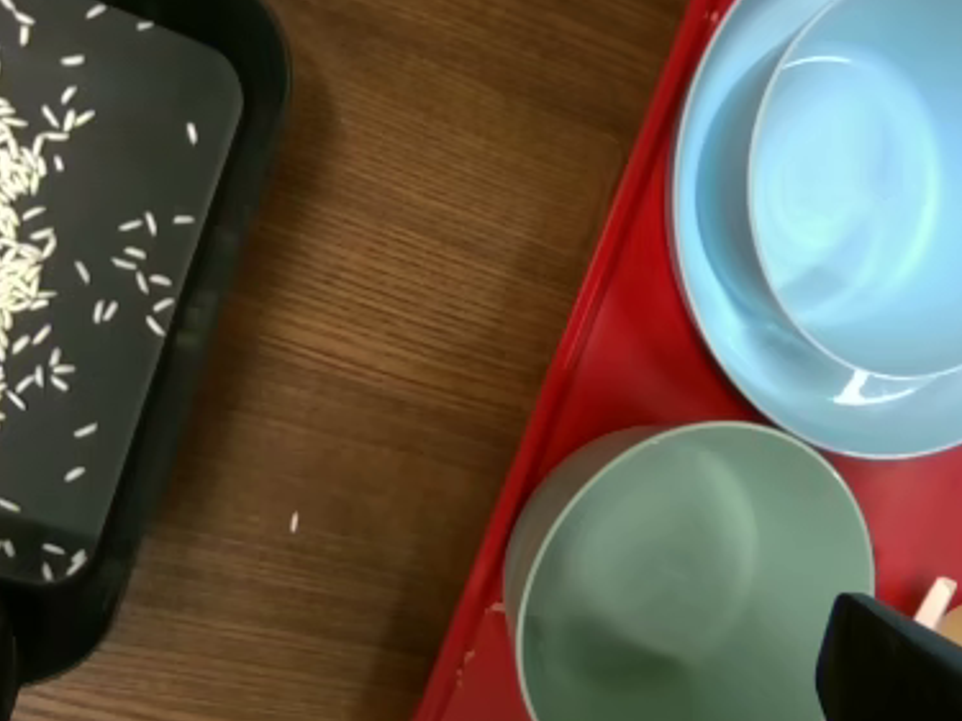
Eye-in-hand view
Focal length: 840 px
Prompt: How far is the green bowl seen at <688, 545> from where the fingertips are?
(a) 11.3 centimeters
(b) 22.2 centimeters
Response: (b)

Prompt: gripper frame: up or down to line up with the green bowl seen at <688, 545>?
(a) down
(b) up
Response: (a)

